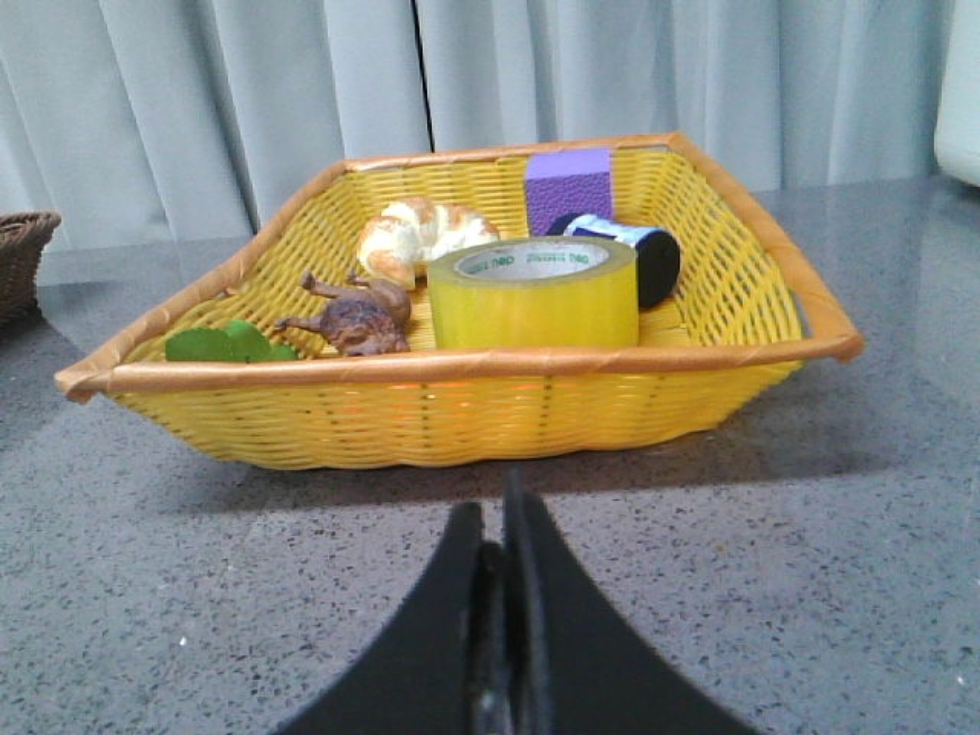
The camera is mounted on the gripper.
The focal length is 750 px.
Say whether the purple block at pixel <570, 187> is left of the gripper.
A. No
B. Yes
A.
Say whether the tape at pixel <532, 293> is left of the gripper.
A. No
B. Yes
A.
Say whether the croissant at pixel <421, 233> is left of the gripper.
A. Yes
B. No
A.
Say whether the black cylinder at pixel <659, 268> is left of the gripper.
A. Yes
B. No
B.
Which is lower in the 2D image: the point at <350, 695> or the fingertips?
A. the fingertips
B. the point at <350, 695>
B.
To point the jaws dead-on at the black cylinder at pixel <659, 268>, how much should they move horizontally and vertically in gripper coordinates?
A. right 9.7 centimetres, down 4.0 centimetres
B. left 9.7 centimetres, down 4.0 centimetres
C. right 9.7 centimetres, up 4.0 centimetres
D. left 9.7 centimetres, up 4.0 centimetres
A.
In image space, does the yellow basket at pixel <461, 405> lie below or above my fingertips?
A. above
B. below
A.
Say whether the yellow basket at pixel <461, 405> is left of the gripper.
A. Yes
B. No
A.
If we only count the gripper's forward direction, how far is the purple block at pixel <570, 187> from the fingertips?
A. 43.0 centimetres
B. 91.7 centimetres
A.
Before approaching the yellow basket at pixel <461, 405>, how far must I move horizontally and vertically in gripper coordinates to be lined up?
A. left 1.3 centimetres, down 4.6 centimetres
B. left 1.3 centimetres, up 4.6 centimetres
A.
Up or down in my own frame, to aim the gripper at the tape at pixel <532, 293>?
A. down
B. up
A.
